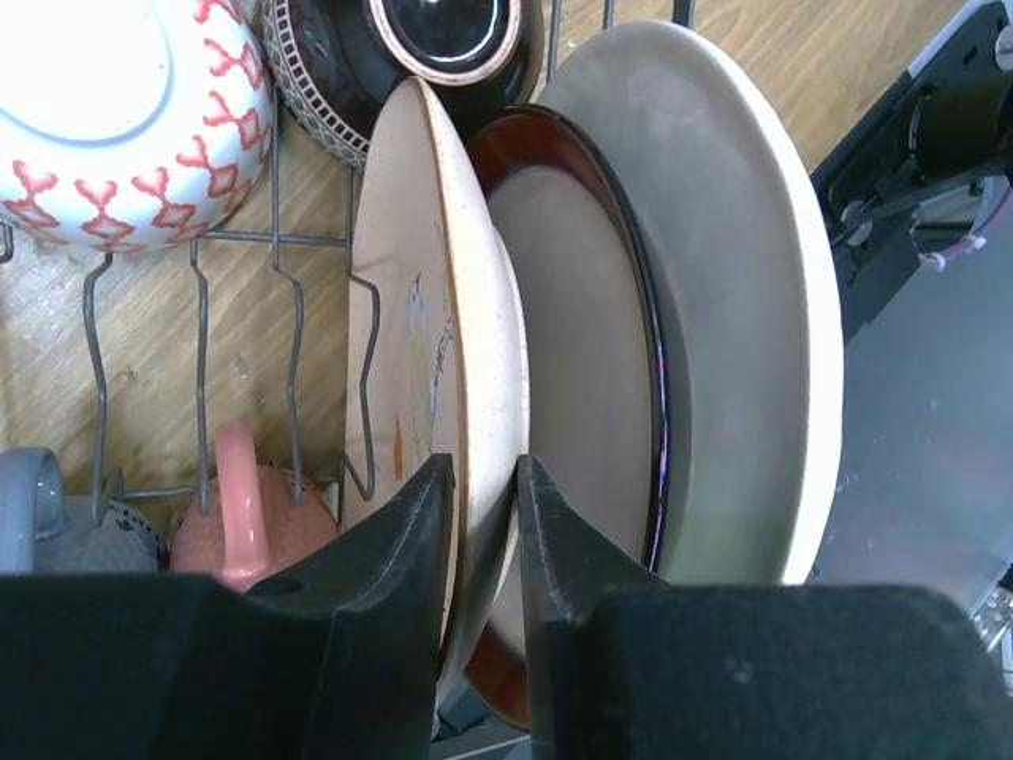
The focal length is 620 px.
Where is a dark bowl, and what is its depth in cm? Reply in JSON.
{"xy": [339, 54], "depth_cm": 21.2}
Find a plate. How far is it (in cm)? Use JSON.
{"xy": [701, 154], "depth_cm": 13.9}
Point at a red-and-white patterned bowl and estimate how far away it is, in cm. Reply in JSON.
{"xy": [138, 114], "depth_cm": 18.1}
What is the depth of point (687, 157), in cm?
14.4
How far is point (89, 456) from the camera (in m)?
0.266
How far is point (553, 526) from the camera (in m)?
0.096
